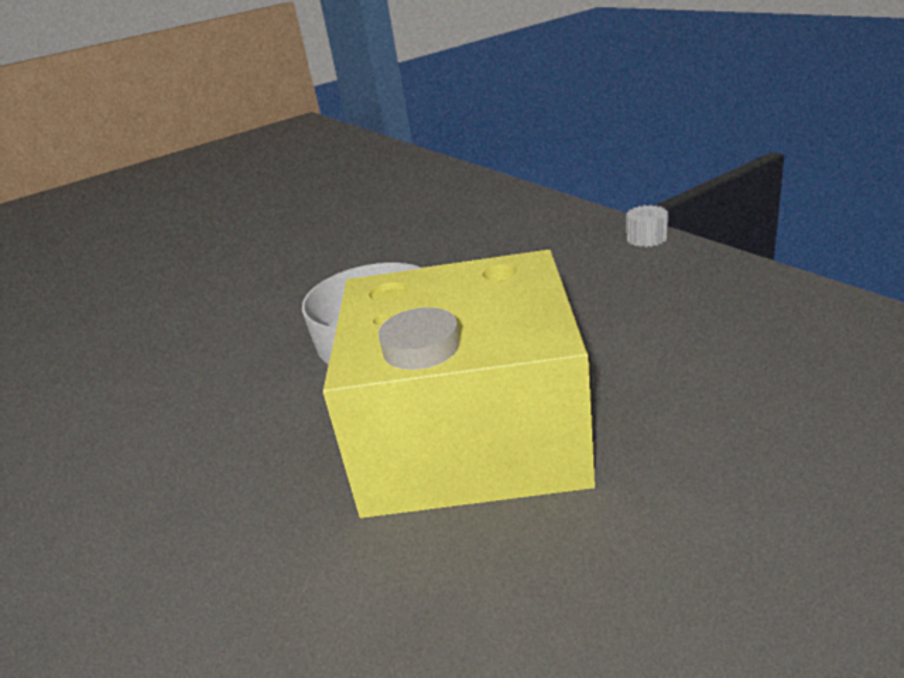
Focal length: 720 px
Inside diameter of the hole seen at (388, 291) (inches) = 0.8
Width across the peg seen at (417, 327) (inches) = 1.3
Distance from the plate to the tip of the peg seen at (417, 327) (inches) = 0.4
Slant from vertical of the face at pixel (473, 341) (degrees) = 90
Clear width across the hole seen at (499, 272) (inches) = 0.7
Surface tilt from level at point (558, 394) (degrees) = 90
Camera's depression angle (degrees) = 31
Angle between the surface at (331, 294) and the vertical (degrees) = 3
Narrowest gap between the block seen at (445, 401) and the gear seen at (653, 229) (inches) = 6.2
